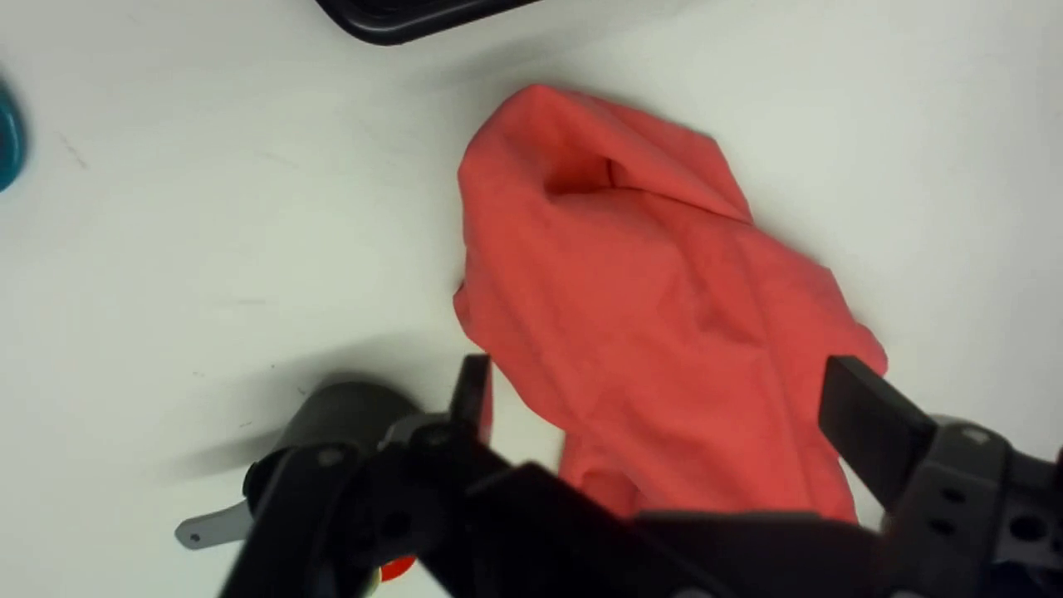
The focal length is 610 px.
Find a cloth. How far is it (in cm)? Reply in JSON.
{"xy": [658, 325], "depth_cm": 34.2}
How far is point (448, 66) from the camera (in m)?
0.355
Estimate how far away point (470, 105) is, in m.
0.364
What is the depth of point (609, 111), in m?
0.352
